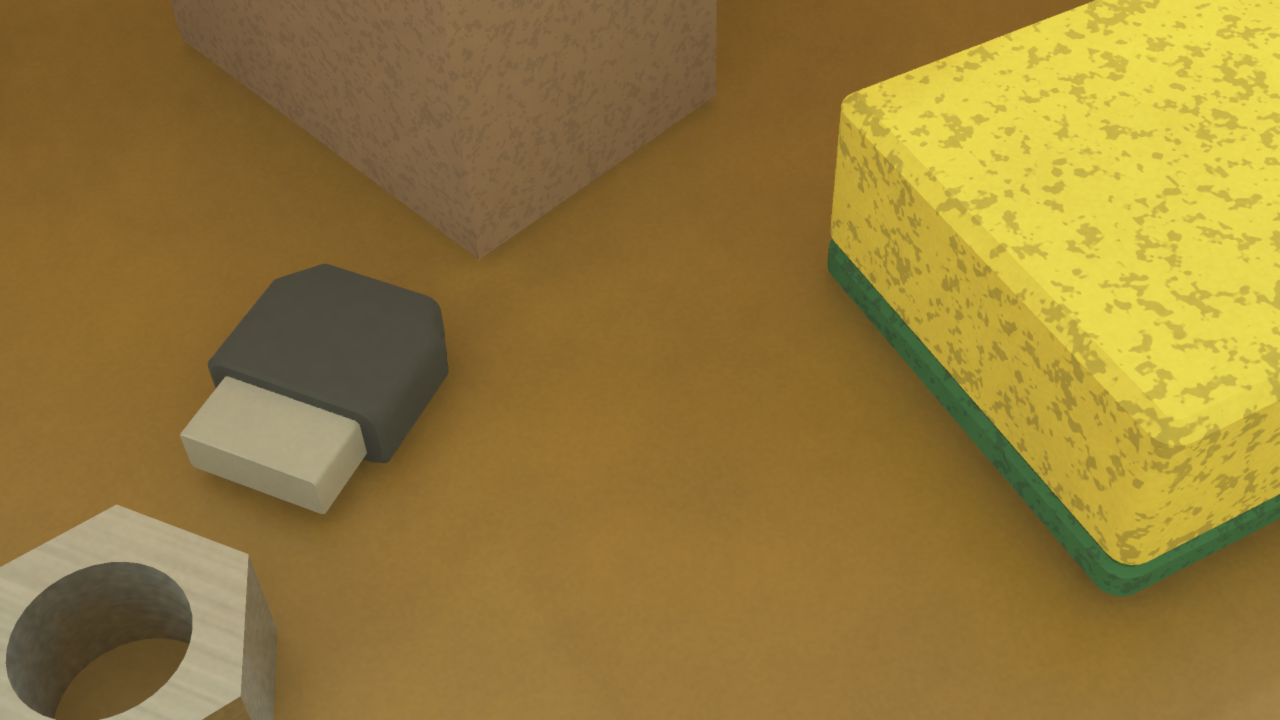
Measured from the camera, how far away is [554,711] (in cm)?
18.9

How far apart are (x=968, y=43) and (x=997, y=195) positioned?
3.16 inches

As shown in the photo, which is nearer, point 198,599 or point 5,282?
point 198,599

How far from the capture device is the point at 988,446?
0.21 m

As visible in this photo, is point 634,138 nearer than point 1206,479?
No

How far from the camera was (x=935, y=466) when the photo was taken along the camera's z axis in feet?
0.69

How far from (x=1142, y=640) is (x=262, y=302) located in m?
0.12

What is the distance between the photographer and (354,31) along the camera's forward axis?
225mm

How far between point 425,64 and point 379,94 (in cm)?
1.8

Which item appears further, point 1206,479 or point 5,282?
point 5,282

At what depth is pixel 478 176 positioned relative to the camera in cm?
22.7

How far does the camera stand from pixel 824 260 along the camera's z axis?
0.24 m

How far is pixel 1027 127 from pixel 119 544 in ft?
0.40

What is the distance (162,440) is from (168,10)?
0.321 ft

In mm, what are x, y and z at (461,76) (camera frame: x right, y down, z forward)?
(-24, -38, 213)

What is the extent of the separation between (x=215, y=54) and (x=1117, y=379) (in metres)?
0.16

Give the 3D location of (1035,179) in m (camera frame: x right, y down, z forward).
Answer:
(0.049, -0.022, 0.199)

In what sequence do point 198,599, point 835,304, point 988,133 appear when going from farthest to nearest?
point 835,304 → point 988,133 → point 198,599

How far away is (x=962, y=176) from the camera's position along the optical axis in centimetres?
19.9

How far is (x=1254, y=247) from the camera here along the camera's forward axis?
0.19 meters

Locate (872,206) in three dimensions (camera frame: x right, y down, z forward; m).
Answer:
(0.031, -0.021, 0.213)

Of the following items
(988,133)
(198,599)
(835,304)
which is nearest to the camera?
(198,599)

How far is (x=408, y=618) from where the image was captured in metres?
0.20
